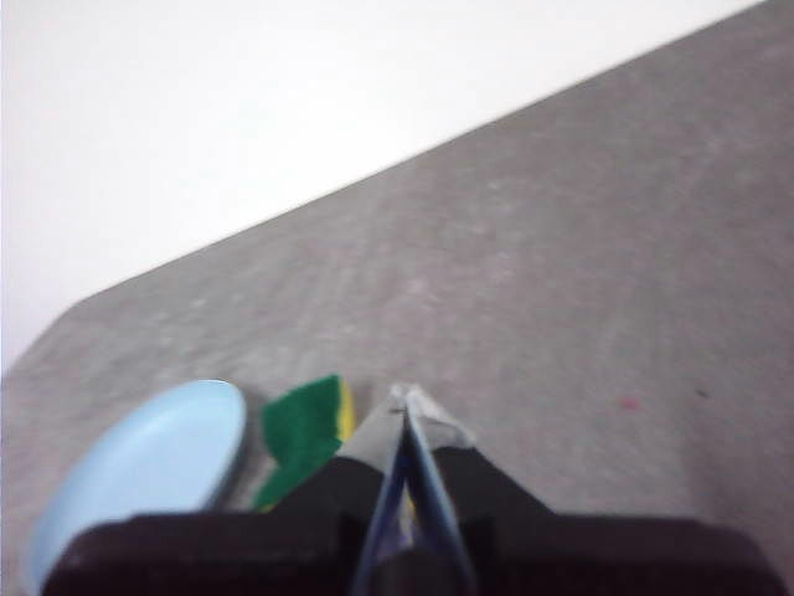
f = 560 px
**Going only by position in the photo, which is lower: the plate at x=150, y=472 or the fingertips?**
The plate at x=150, y=472

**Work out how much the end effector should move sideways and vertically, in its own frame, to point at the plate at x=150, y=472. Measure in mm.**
Left by 216 millimetres, then down by 239 millimetres

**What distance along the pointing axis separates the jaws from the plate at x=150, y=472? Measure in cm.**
Approximately 27.5 centimetres

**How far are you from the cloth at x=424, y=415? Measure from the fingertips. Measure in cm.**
Approximately 2.0 centimetres

